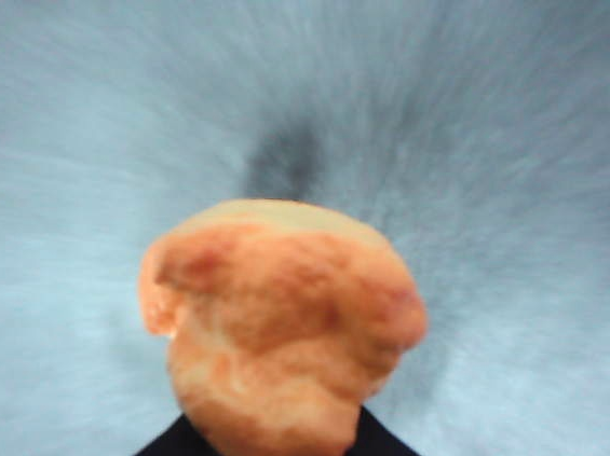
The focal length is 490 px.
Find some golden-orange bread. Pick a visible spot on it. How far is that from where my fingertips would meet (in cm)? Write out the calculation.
Where the fingertips would meet: at (277, 374), depth ≈ 12.3 cm
Golden-orange bread: at (289, 307), depth ≈ 7.4 cm
Ahead = object depth - fingertip depth = 7.4 - 12.3 = -4.9 cm
Right of the fingertips ≈ 0.2 cm
Down from the fingertips ≈ -2.2 cm
Total distance = √(ahead² + right² + down²) = √((-4.9)² + 0.2² + (-2.2)²) = 5.4 cm
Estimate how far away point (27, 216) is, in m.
0.147
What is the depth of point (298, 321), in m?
0.075
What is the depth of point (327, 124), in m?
0.124
